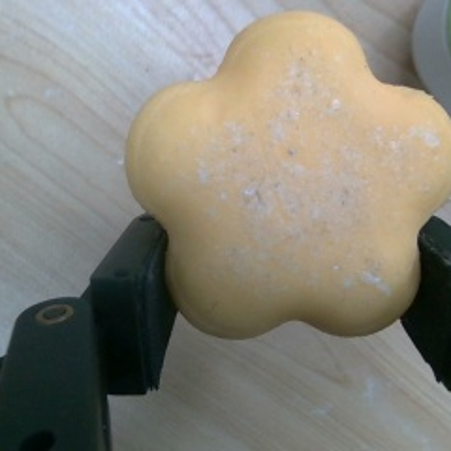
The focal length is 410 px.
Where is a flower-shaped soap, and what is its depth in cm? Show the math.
Location: (292, 156)
Endpoints: (169, 285), (426, 96)
Apparent size = sqrt((426 - 169)**2 + (285 - 96)**2) = 319 px
Real size ~ 6.3 cm
Distance = focal length * real size / apparent size = 410 * 6.3 / 319 = 8.1 cm
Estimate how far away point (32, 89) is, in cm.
12.8
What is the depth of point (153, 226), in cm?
9.0
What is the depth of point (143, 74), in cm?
13.4
